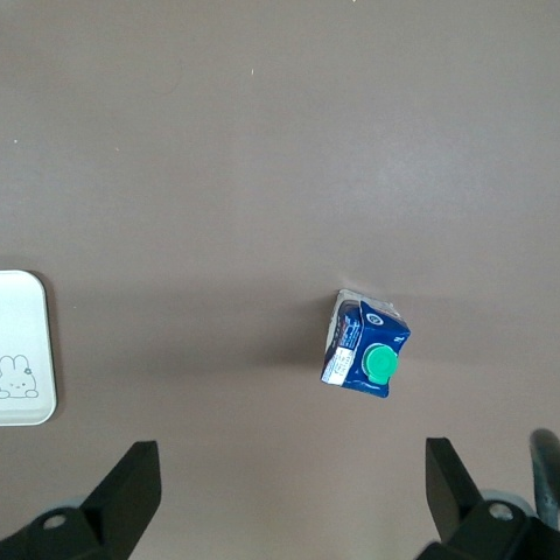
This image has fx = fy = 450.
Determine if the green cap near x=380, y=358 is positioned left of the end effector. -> No
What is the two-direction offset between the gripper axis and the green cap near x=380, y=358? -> 6.7 cm to the right, 4.1 cm down
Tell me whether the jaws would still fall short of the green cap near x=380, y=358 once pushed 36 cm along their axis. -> No
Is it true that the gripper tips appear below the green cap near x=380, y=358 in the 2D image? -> Yes
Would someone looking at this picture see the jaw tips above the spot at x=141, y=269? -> No
